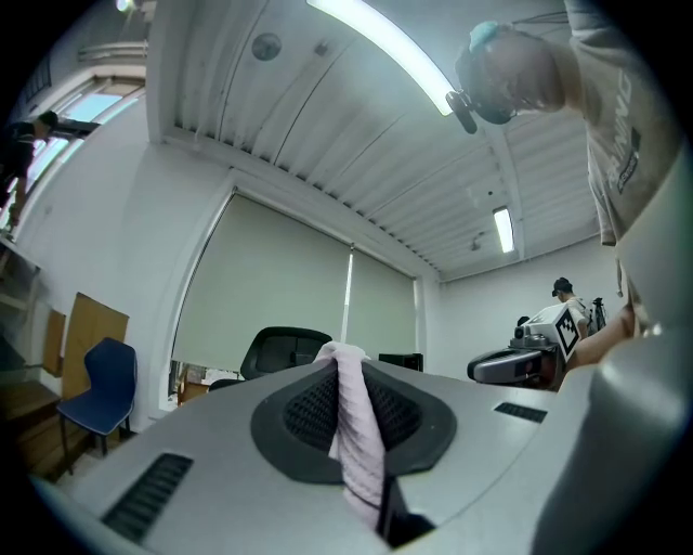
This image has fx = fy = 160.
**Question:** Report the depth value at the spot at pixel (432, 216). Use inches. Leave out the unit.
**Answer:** 85.6

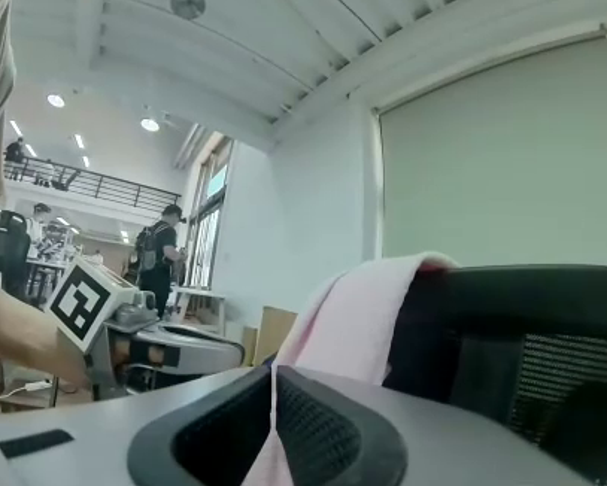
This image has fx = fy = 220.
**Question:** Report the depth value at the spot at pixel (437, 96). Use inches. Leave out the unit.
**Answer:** 51.2

